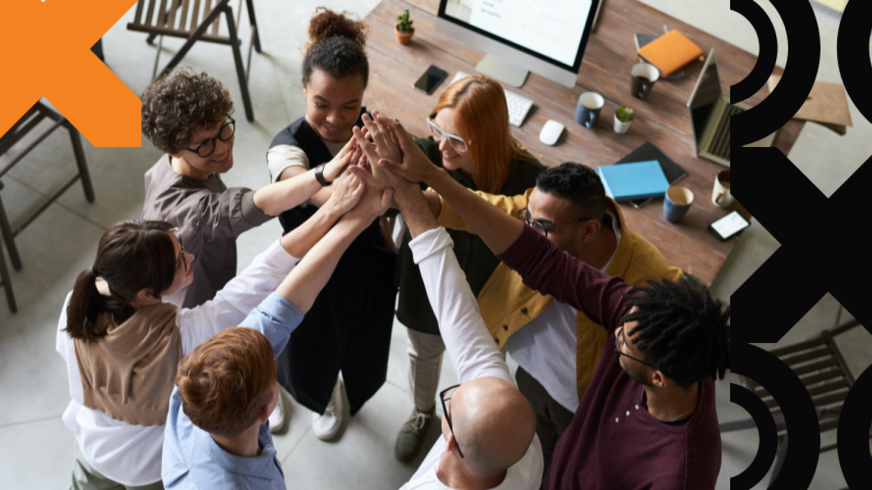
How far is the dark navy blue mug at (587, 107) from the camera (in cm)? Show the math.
Edge pixels: (594, 92), (581, 124)
True span across the line of sight ≈ 15.3 cm
Span in pixels = √((594 - 581)² + (124 - 92)²) = 35 px
Focal length ≈ 640 px
Distance = focal length · true span / span in pixels = 640 · 15.3 / 35 = 279.8 cm
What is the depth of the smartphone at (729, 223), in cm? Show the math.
Edge pixels: (713, 234), (743, 217)
True span across the line of sight ≈ 13.3 cm
Span in pixels = √((743 - 713)² + (234 - 217)²) = 34 px
Distance = focal length · true span / span in pixels = 640 · 13.3 / 34 = 250.4 cm
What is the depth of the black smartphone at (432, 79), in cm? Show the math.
Edge pixels: (440, 68), (421, 90)
True span across the line of sight ≈ 13.2 cm
Span in pixels = √((440 - 421)² + (90 - 68)²) = 29 px
Distance = focal length · true span / span in pixels = 640 · 13.2 / 29 = 291.3 cm
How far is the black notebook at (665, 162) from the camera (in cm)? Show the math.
Edge pixels: (630, 152), (688, 175)
True span across the line of sight ≈ 25.9 cm
Span in pixels = √((688 - 630)² + (175 - 152)²) = 62 px
Distance = focal length · true span / span in pixels = 640 · 25.9 / 62 = 267.4 cm
